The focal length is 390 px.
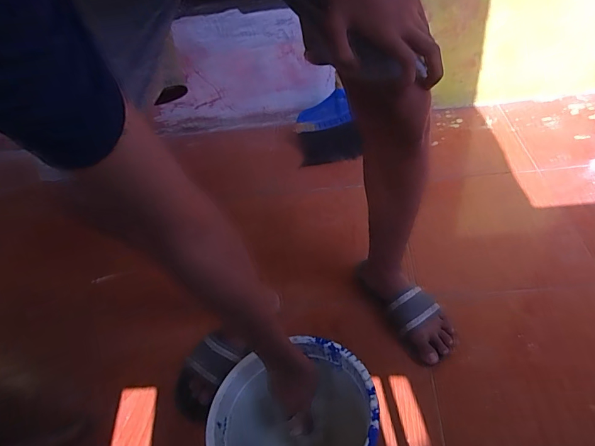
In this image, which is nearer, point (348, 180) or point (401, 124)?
point (401, 124)

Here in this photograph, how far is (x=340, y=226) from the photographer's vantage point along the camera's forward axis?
1189 millimetres

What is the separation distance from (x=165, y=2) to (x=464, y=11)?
1045mm

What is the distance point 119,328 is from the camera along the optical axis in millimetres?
2094

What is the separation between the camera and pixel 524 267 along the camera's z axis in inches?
33.67

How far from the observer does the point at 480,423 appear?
66.3cm

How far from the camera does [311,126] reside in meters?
1.27

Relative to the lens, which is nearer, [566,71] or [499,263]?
[499,263]

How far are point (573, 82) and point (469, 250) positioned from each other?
0.85 meters

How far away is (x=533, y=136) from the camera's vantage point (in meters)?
1.20

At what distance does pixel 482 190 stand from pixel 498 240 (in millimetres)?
193

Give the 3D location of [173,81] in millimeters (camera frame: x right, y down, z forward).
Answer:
(-170, -199, 573)

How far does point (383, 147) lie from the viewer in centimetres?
52.6

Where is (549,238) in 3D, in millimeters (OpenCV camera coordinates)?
(617, 37, 892)

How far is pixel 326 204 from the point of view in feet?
4.00

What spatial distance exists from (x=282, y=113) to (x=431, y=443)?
1.15 m

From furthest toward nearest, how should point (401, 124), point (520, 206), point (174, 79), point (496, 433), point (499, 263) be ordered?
point (520, 206) > point (499, 263) > point (496, 433) > point (174, 79) > point (401, 124)

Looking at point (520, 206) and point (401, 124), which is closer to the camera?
point (401, 124)

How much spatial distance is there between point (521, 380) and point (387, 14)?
667mm

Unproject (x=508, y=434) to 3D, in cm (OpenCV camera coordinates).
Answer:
(36.8, 36.7, 63.4)

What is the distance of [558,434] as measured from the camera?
0.61 metres

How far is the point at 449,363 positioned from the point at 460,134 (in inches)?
31.44

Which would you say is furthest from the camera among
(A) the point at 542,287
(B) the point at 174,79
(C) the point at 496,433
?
(A) the point at 542,287
